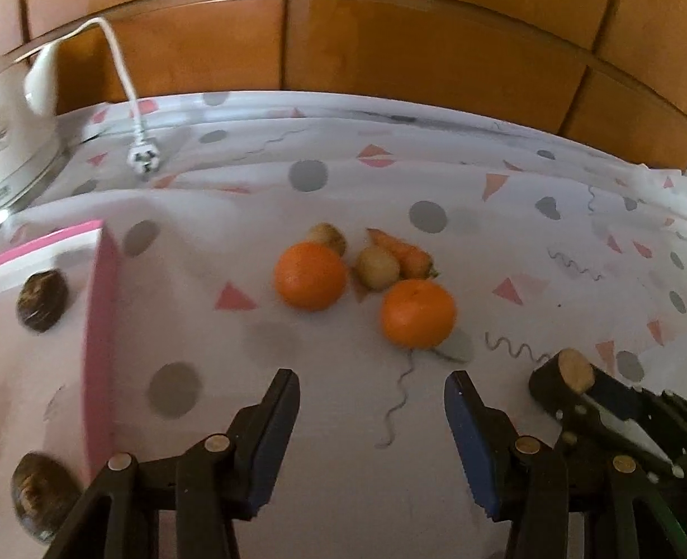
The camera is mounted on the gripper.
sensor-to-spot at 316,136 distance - 12.5 in.
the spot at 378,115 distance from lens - 14.5 in.
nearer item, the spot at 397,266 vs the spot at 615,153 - The spot at 397,266.
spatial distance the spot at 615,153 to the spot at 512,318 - 17.6 in.
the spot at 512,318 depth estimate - 8.3 in.
